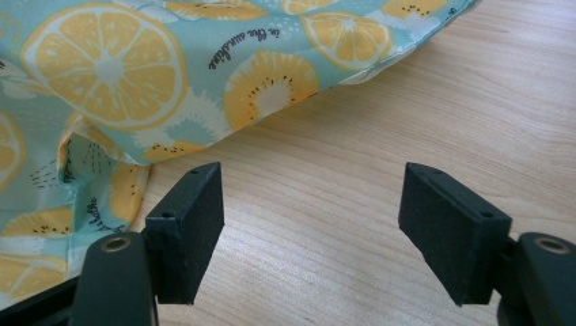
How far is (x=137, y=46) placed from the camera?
13.6cm

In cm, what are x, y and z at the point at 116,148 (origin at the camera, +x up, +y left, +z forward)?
(0.8, 9.3, 15.9)

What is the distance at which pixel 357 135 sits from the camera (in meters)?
0.177

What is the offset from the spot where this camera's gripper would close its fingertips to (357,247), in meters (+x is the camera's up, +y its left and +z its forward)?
(-0.034, -0.025, 0.028)

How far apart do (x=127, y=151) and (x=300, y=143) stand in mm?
95

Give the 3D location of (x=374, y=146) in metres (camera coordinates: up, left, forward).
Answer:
(0.010, -0.051, 0.173)

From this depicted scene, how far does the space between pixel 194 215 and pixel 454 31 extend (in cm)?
24.7

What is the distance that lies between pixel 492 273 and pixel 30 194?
20.2cm

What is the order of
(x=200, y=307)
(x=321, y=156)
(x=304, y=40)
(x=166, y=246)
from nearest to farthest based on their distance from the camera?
(x=166, y=246) → (x=200, y=307) → (x=304, y=40) → (x=321, y=156)

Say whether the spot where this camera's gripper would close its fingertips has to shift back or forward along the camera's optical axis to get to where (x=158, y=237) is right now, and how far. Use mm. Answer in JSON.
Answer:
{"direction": "back", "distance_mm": 46}

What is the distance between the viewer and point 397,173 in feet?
0.531

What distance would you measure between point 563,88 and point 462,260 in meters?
0.198

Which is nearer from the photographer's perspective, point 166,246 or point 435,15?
point 166,246

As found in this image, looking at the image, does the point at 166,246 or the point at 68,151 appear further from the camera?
the point at 68,151

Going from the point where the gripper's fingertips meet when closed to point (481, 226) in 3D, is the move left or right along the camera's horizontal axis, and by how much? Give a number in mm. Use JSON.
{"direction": "right", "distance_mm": 34}

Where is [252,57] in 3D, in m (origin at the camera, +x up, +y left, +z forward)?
(0.052, 0.017, 0.145)

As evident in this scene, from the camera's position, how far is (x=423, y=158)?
0.167 m

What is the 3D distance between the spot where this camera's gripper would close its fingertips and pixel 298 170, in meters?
0.053

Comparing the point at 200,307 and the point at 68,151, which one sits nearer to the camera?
the point at 200,307

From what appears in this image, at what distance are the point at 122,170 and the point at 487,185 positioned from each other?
0.198 metres

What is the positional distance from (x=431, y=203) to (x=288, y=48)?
102 mm

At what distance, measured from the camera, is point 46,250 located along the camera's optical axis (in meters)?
0.142

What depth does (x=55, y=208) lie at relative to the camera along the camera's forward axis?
152mm

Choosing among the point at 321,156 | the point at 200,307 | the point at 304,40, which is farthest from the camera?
the point at 321,156

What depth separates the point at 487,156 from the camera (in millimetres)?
166

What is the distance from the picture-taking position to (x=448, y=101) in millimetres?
190

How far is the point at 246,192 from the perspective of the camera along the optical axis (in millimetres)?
159
